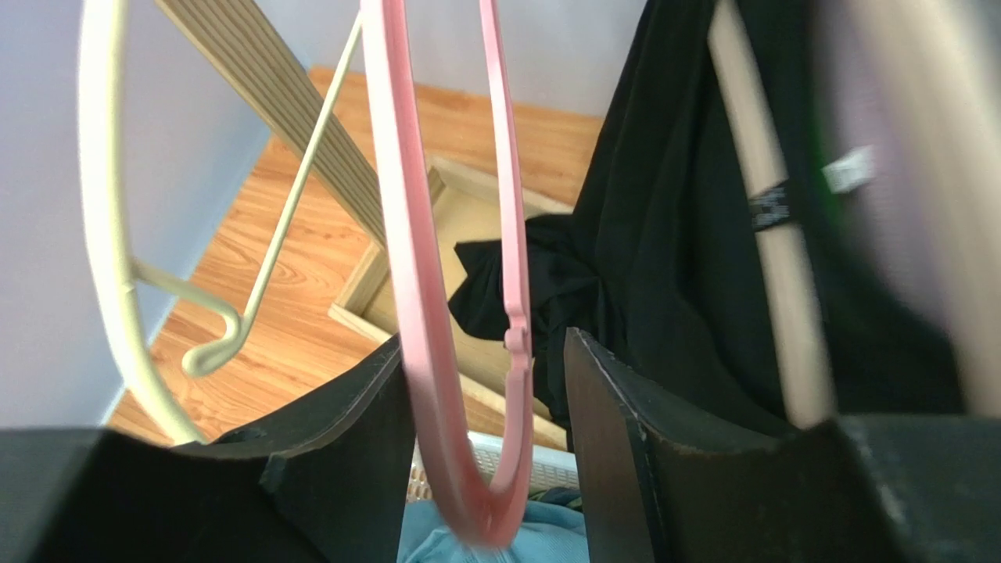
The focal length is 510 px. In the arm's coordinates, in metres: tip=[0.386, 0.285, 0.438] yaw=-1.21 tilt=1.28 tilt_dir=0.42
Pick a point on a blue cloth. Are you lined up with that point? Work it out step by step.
Blue cloth: pixel (550, 540)
Going straight down, the gripper lands at: (492, 337)
Error right in the image ≈ -0.012 m (measured parallel to the ground, though from here the point appears right of the landing spot)
Error up in the image ≈ -0.078 m
Image right, in the arm's axes = (cos(yaw), sin(yaw)) = (cos(-1.21), sin(-1.21)) = (0.353, -0.936)
Image up, in the arm's axes = (-sin(yaw), cos(yaw)) = (0.936, 0.353)
Move = error right × image right + error up × image up = -0.012 × (0.353, -0.936) + (-0.078) × (0.936, 0.353) = (-0.077, -0.016) m
Goal = tip + move = (0.386, 0.285) + (-0.077, -0.016) = (0.309, 0.269) m
Length of the move = √((-0.077)² + (-0.016)²) = 0.079 m
Lined up (within 0.02 m)? 0.079 ≥ 0.02, so no
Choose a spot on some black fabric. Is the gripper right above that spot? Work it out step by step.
Black fabric: pixel (644, 267)
Going straight down, the gripper lands at: (492, 337)
Error right in the image ≈ 0.072 m
Error up in the image ≈ 0.108 m
Image right, in the arm's axes = (cos(yaw), sin(yaw)) = (cos(-1.21), sin(-1.21)) = (0.353, -0.936)
Image up, in the arm's axes = (-sin(yaw), cos(yaw)) = (0.936, 0.353)
Move = error right × image right + error up × image up = 0.072 × (0.353, -0.936) + 0.108 × (0.936, 0.353) = (0.127, -0.029) m
Goal = tip + move = (0.386, 0.285) + (0.127, -0.029) = (0.513, 0.256) m
Length of the move = √(0.127² + (-0.029)²) = 0.130 m
Lined up (within 0.02 m)? 0.130 ≥ 0.02, so no
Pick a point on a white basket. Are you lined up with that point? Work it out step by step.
White basket: pixel (554, 464)
Going straight down, the gripper lands at: (492, 337)
Error right in the image ≈ -0.010 m (measured parallel to the ground, though from here the point appears right of the landing spot)
Error up in the image ≈ -0.020 m
Image right, in the arm's axes = (cos(yaw), sin(yaw)) = (cos(-1.21), sin(-1.21)) = (0.353, -0.936)
Image up, in the arm's axes = (-sin(yaw), cos(yaw)) = (0.936, 0.353)
Move = error right × image right + error up × image up = -0.010 × (0.353, -0.936) + (-0.020) × (0.936, 0.353) = (-0.022, 0.002) m
Goal = tip + move = (0.386, 0.285) + (-0.022, 0.002) = (0.364, 0.287) m
Length of the move = √((-0.022)² + 0.002²) = 0.022 m
Lined up (within 0.02 m)? 0.022 ≥ 0.02, so no
